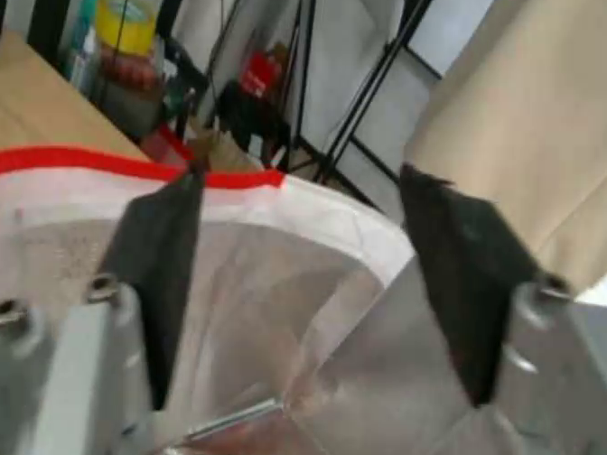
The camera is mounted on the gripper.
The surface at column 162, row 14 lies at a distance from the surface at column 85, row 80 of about 44.5 cm.
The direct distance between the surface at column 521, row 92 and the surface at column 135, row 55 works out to 71.2 cm.
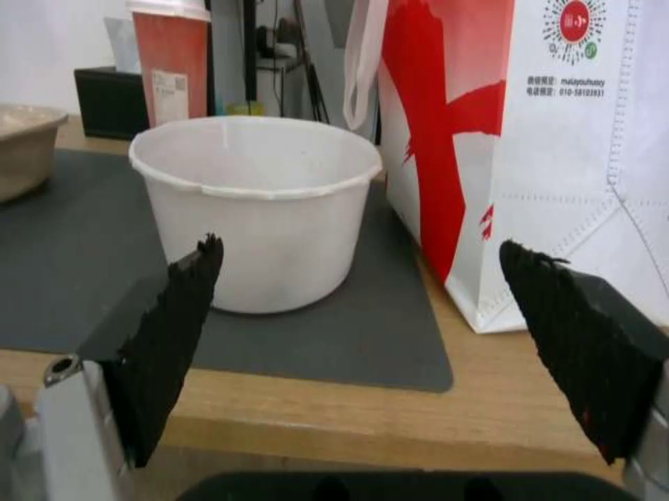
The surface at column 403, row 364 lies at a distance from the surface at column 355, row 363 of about 4.0 cm.
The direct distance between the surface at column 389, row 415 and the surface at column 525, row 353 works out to 14.5 cm.
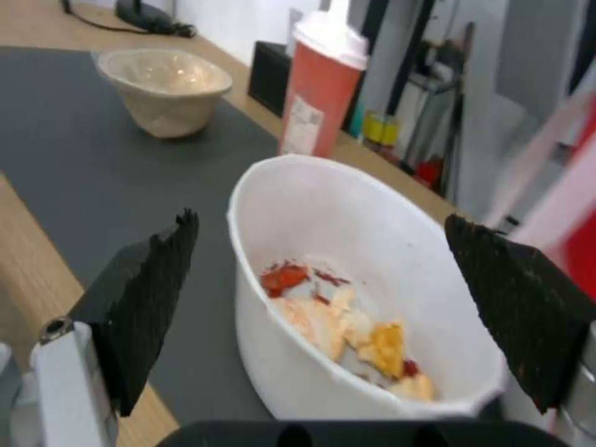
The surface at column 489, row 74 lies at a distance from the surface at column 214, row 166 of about 242.5 cm.
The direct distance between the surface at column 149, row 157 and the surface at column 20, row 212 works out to 16.2 cm.
